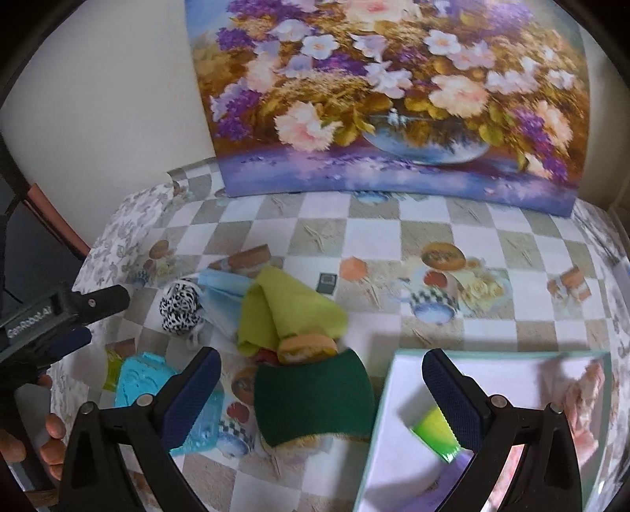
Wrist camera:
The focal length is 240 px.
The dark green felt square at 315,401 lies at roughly 0.18 m from the camera.
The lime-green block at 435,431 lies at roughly 0.15 m from the camera.
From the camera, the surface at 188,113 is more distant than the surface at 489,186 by 0.09 m.
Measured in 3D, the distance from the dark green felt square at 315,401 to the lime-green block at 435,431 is 0.10 m.
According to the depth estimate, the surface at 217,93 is 0.25 m from the camera.
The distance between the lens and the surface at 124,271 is 0.36 m.
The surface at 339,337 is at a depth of 0.23 m.
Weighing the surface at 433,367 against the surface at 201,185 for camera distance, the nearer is the surface at 433,367.
